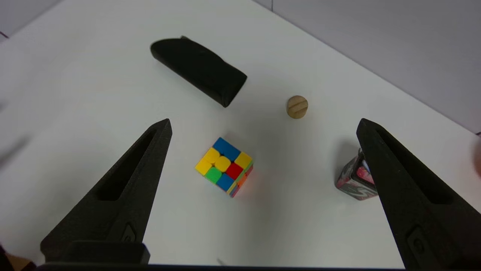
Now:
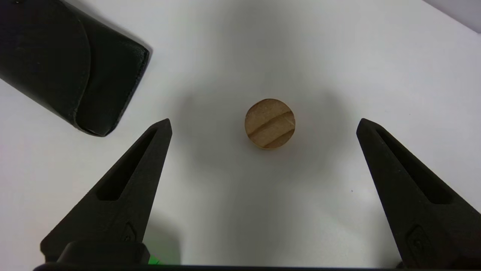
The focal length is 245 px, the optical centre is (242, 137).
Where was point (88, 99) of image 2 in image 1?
[225, 88]
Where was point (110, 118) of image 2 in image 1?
[229, 99]
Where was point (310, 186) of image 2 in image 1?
[314, 134]
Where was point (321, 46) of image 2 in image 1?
[321, 80]
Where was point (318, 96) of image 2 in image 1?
[319, 99]
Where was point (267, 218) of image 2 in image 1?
[294, 146]
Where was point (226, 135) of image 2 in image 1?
[277, 112]
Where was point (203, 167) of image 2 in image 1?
[266, 124]
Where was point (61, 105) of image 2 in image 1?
[215, 89]
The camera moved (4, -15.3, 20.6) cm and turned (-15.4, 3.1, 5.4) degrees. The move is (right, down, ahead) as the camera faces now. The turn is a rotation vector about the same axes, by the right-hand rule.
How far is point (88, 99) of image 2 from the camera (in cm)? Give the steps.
In image 1: (225, 88)
Lens distortion: small
Corrected for the turn = (225, 88) rotated by (15.4, -3.1, -5.4) degrees = (201, 16)
Disparity in x = 201 − 88 = 113 px
Pixels from centre = 201 − 242 = -41 px
Depth = (focal length × move right − pixels from centre × move ahead) ÷ disparity = (245 × 4 − (-41) × 20.6) ÷ 113 = (980 − (-844.6)) ÷ 113 = 1824.6 ÷ 113 = 16.1 cm
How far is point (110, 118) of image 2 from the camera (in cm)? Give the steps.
In image 1: (229, 99)
Lens distortion: small
Corrected for the turn = (229, 99) rotated by (15.4, -3.1, -5.4) degrees = (207, 29)
Disparity in x = 207 − 110 = 97 px
Pixels from centre = 207 − 242 = -35 px
Depth = (focal length × move right − pixels from centre × move ahead) ÷ disparity = (245 × 4 − (-35) × 20.6) ÷ 97 = (980 − (-721)) ÷ 97 = 1701 ÷ 97 = 17.5 cm
